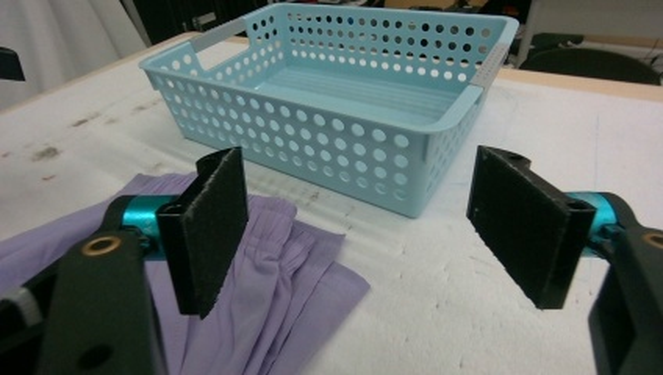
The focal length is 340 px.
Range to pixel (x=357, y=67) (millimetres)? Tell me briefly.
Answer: From where the picture was taken, pixel (x=357, y=67) is about 418 millimeters away.
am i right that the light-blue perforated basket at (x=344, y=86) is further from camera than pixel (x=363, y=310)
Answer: Yes.
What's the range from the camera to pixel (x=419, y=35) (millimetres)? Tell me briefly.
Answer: Relative to the camera, pixel (x=419, y=35) sits at a depth of 357 millimeters.
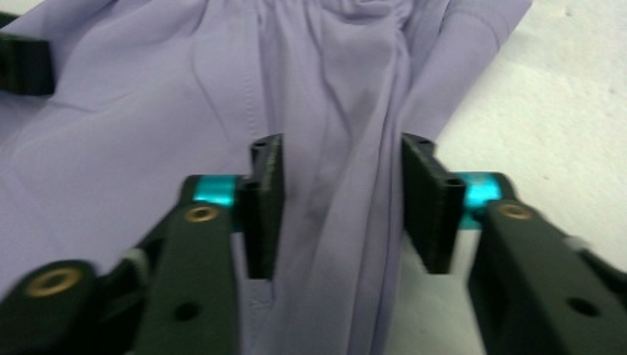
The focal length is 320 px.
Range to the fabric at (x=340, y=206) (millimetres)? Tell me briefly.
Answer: From where the picture was taken, the fabric at (x=340, y=206) is about 90 millimeters away.
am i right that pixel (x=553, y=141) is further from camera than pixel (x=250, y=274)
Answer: Yes.
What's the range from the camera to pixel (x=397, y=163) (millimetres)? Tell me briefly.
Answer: Relative to the camera, pixel (x=397, y=163) sits at a depth of 94 millimeters.
